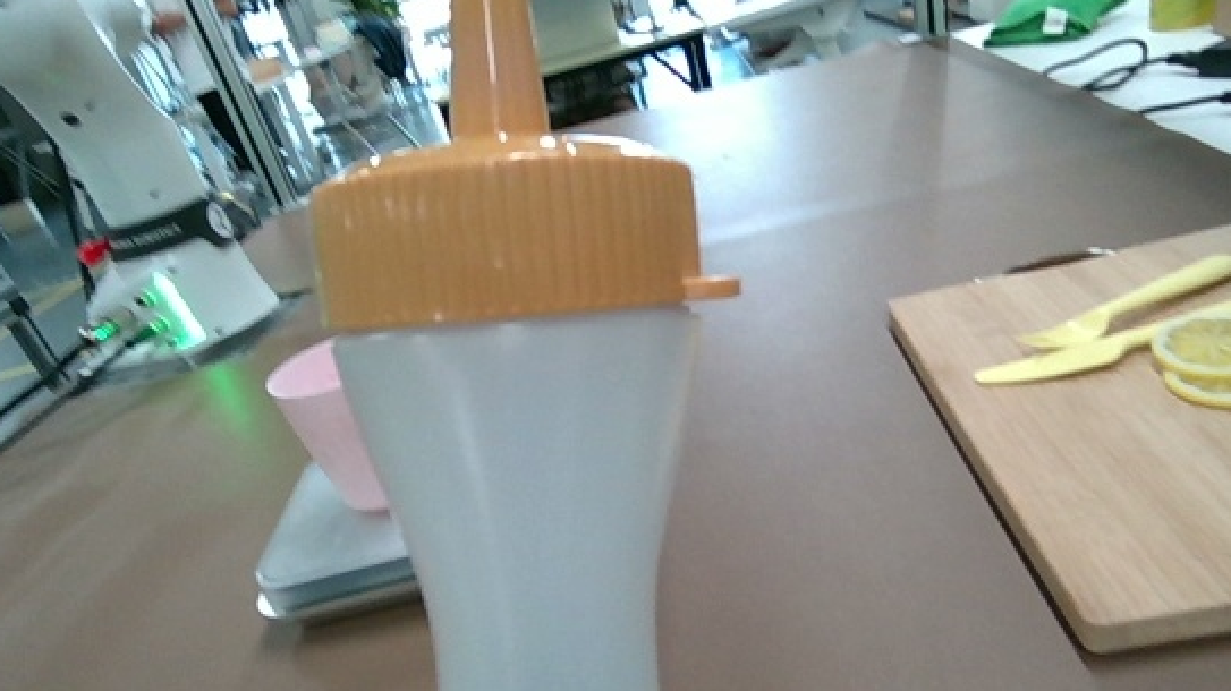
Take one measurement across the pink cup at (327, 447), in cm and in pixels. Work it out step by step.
Actual span ≈ 8.9 cm
Endpoints: (295, 353), (347, 503)
Span in the image = sqrt((347 - 295)^2 + (503 - 353)^2) = 159 px
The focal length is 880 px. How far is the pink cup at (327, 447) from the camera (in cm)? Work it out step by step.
Distance = focal length * actual span / span in the image = 880 * 8.9 / 159 = 49.3 cm
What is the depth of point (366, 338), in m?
0.101
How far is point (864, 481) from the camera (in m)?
0.470
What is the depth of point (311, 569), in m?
0.463
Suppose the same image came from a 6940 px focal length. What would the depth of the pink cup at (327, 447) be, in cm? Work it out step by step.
Distance = focal length * actual span / span in the image = 6940 * 8.9 / 159 = 388.5 cm
